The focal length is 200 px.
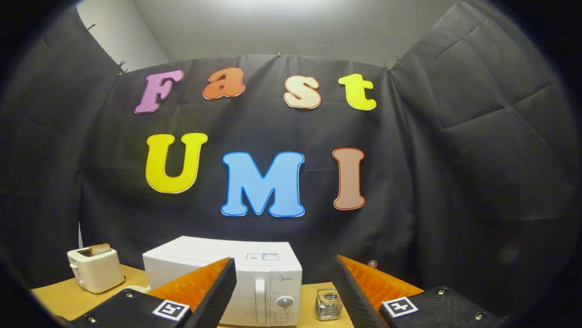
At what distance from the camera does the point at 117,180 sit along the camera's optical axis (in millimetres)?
709

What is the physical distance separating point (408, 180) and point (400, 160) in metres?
0.11

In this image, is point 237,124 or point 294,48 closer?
point 237,124

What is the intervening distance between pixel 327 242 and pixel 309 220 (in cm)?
13.3

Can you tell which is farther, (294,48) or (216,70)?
(294,48)

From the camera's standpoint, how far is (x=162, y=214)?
0.73m

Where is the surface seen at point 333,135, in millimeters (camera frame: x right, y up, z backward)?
(187, 147, -885)

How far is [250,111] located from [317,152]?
1.231 ft

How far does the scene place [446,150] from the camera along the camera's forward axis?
0.61m

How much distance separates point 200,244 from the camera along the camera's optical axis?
1.708 ft

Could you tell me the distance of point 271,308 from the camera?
0.35 m

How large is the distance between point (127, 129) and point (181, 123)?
0.33 metres

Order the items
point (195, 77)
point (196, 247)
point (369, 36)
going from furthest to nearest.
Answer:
point (369, 36)
point (195, 77)
point (196, 247)

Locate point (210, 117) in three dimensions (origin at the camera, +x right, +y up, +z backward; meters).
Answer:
(-0.371, 0.252, -0.880)

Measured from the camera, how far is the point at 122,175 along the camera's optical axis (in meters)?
0.72

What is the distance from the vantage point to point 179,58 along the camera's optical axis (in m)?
1.85

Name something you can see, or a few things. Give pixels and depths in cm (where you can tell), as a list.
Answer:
- browned slice (99, 248)
- round knob (285, 302): 35.8 cm

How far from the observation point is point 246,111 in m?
0.90
